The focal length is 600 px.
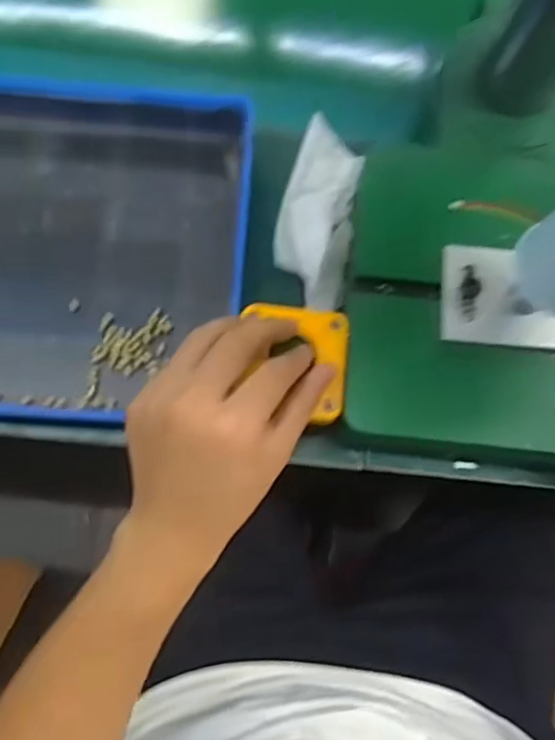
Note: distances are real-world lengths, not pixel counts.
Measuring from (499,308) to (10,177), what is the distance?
35.5 centimetres

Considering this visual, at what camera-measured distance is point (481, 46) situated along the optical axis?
0.393 m

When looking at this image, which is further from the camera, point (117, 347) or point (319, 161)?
point (319, 161)

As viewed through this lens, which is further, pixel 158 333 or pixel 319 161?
pixel 319 161

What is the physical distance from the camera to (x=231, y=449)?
0.294m

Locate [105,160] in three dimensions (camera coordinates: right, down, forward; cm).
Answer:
(-12.9, -15.6, 45.0)

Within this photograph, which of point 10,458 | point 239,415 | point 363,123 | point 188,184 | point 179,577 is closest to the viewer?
point 239,415

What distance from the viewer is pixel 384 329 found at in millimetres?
385

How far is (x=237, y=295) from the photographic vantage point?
0.398 meters

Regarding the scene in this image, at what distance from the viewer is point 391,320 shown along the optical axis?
1.259ft

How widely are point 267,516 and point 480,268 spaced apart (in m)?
0.338

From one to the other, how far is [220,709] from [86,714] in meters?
0.123

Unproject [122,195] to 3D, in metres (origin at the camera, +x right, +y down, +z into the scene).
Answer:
(-0.115, -0.129, 0.445)

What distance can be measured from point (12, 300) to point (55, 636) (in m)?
0.231

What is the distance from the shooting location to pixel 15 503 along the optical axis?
1247 mm

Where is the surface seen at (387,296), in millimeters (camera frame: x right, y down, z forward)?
(71, -47, 384)

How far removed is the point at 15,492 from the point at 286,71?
1.056 m

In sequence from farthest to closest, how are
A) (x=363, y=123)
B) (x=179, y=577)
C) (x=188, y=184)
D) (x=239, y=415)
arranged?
(x=363, y=123) → (x=188, y=184) → (x=179, y=577) → (x=239, y=415)

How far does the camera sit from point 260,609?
0.574 m

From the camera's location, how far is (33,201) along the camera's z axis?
0.441 metres

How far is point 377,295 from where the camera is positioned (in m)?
0.384

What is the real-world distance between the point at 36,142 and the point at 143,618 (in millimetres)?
347
